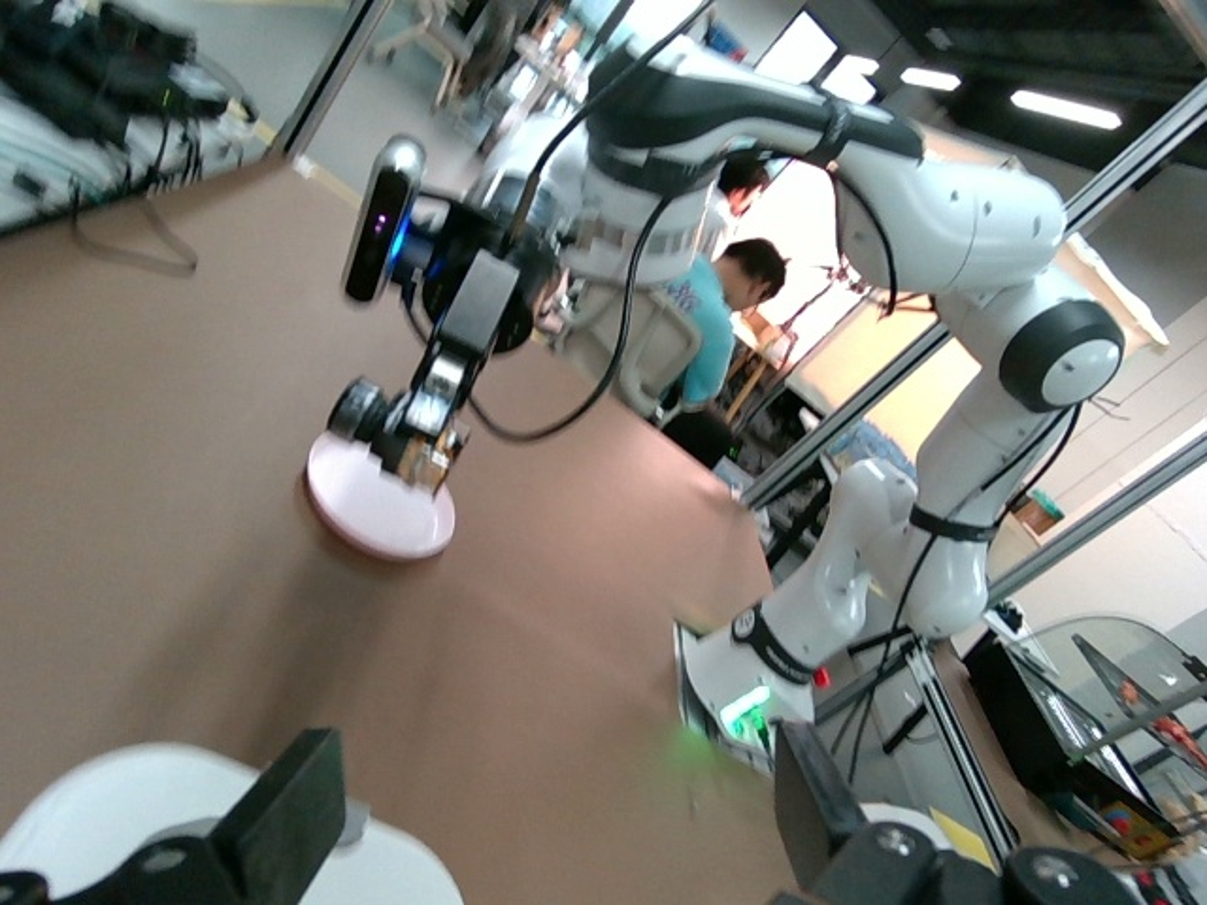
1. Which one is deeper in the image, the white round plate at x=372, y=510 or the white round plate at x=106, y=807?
white round plate at x=372, y=510
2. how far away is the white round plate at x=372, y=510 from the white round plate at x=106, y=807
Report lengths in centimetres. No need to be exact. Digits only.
48
